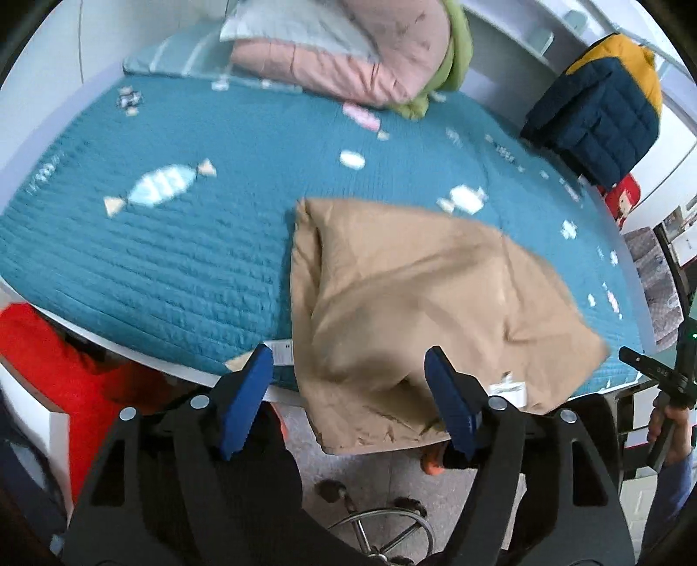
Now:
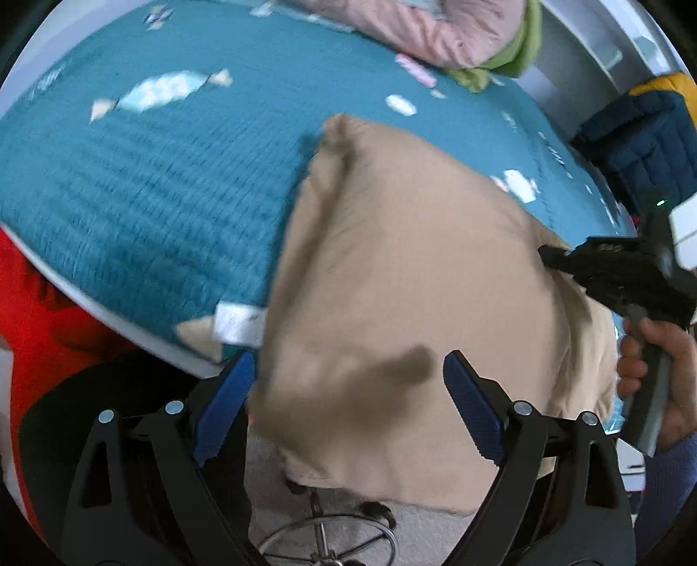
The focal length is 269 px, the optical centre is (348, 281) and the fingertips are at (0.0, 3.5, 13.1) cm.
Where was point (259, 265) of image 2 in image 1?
[275, 314]
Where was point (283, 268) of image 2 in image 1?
[294, 314]
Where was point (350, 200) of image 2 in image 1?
[330, 262]
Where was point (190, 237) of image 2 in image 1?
[223, 302]
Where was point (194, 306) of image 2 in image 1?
[236, 348]
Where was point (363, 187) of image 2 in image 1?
[337, 252]
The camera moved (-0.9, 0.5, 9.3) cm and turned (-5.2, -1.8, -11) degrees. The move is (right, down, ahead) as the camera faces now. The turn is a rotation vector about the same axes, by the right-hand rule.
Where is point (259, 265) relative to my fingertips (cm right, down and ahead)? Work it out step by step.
Match in image 1: (275, 314)
Lens distortion: small
Corrected for the turn = (275, 314) rotated by (5.2, 1.8, 11) degrees = (282, 276)
Disparity in x = 282 - 259 = 23 px
Pixels from centre = 282 - 348 = -66 px
Depth = (focal length * move right - pixels from centre * move ahead) / disparity = (269 * (-0.9) - (-66) * 9.3) / 23 = (-242.1 - (-613.8)) / 23 = 371.7 / 23 = 16.2 cm
Right of the camera = (x - centre x) * depth / focal length = (259 - 348) * 16.2 / 269 = -5.4 cm
Down from the camera = (y - centre y) * depth / focal length = (265 - 281) * 16.2 / 269 = -1.0 cm
Offset = (right, down, depth) - fingertips = (-5.4, -1.0, 16.2) - (0.0, 3.5, 13.1) = (-5.4, -4.5, 3.1) cm
Between the fingers? no
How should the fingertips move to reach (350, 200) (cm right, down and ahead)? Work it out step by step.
Match in image 1: (330, 262)
Lens distortion: too large to triangulate
Depth ~ 14.2 cm
Right of the camera = (x - centre x) * depth / focal length = (350 - 348) * 14.2 / 269 = 0.1 cm
Down from the camera = (y - centre y) * depth / focal length = (200 - 281) * 14.2 / 269 = -4.3 cm
Offset = (right, down, depth) - fingertips = (0.1, -4.3, 14.2) - (0.0, 3.5, 13.1) = (0.1, -7.8, 1.1) cm
Between the fingers? no
